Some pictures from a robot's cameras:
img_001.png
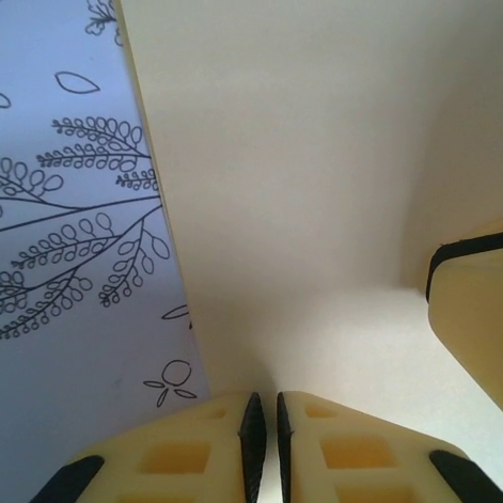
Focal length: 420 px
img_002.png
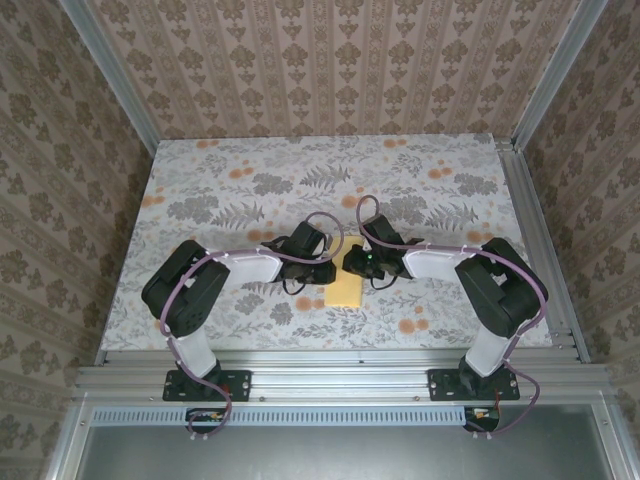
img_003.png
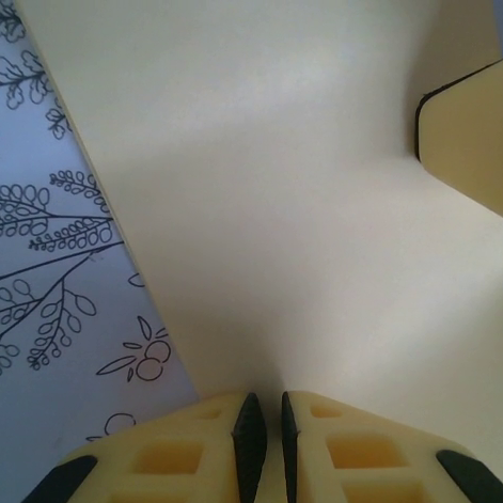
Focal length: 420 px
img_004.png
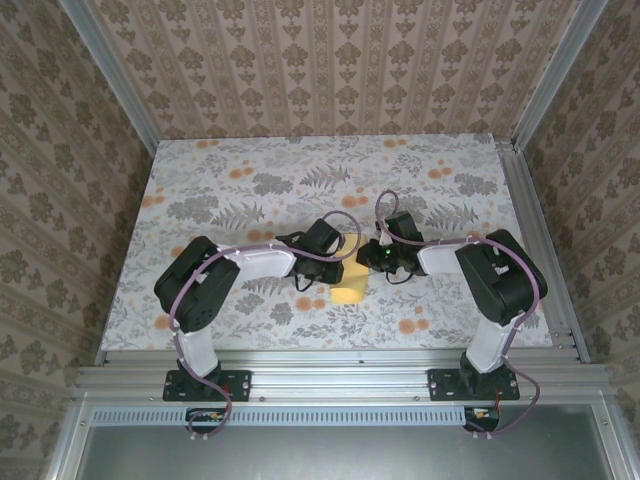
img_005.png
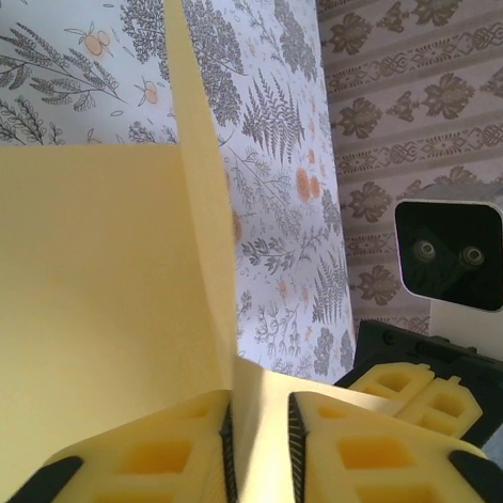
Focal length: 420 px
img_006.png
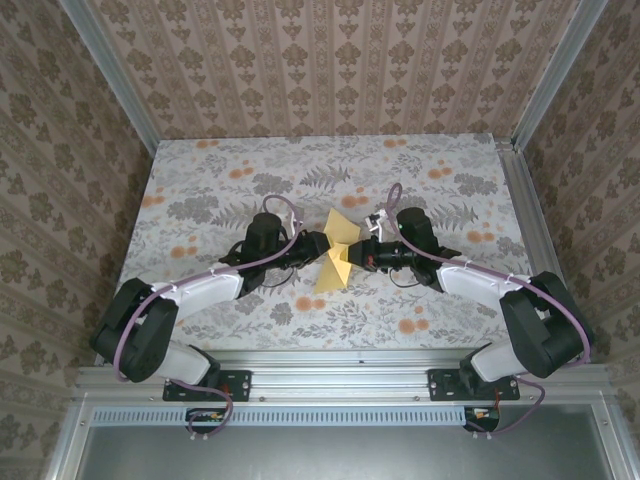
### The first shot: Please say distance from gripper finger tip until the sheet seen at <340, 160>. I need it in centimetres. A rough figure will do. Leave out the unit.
6

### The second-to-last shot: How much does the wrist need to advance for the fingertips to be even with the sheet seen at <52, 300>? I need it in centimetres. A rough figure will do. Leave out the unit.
8

